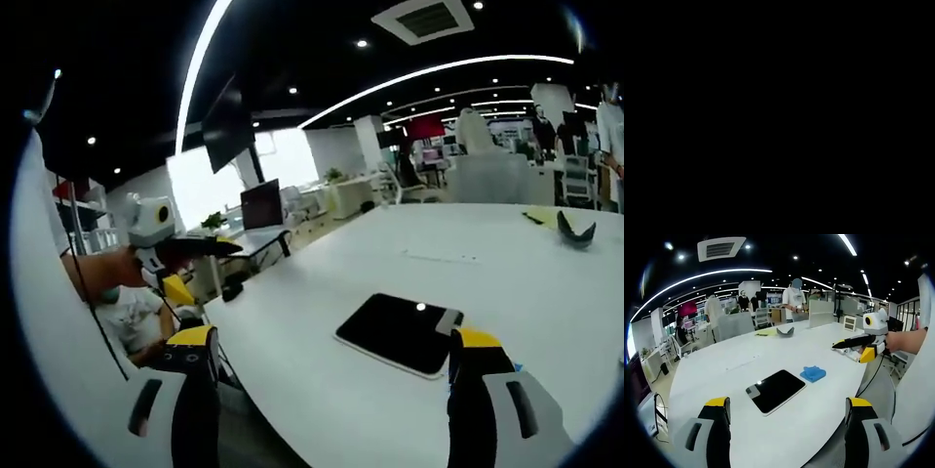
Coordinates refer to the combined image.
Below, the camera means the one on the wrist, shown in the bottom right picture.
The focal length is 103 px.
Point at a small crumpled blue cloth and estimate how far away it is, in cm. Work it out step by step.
Location: (813, 374)
Edge pixels: (803, 369), (821, 378)
Size in the image = √((821 - 803)² + (378 - 369)²) = 20 px
Physical size ≈ 10.1 cm
Distance = focal length · physical size / size in the image = 103 · 10.1 / 20 = 52.0 cm
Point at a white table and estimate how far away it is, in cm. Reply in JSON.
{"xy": [721, 365], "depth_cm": 57.9}
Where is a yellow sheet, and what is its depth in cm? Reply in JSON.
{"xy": [765, 333], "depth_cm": 112.3}
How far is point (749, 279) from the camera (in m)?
4.326
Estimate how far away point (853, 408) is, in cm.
7.3
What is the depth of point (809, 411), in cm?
32.6
